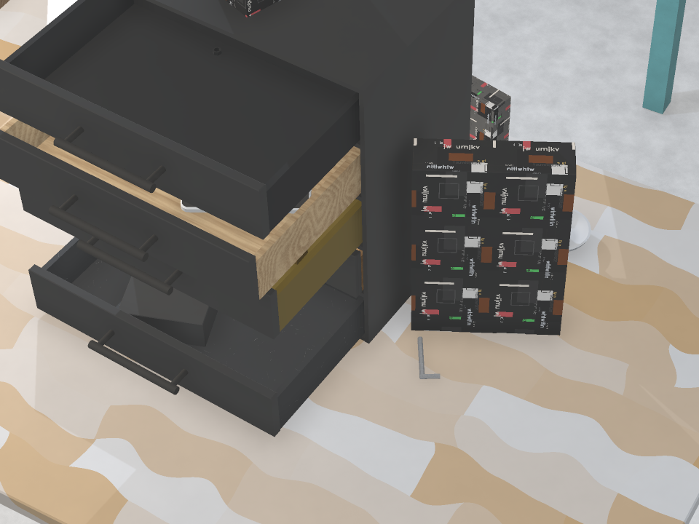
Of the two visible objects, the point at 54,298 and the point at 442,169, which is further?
the point at 54,298

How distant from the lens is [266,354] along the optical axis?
85.87 inches

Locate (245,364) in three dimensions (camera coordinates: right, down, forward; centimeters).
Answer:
(-13.0, 12.8, 217.1)

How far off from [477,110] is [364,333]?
1.094 ft

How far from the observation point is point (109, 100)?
2.010m

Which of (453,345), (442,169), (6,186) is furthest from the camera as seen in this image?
(6,186)

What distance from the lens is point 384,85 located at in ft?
6.328

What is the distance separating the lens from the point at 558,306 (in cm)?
216.2

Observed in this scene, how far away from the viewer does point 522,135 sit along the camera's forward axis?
3.813m

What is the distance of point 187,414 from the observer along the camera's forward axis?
6.989ft

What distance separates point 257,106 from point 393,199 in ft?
0.677

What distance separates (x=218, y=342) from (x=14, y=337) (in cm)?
26.5

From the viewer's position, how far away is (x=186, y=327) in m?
2.170

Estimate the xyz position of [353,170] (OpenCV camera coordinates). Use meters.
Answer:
(0.005, -0.104, 1.978)

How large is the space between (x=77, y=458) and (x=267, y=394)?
0.248 m

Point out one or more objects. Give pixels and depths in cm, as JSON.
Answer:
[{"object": "hex key", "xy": [421, 362], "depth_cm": 217.0}]

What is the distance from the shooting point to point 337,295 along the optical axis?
224.6cm
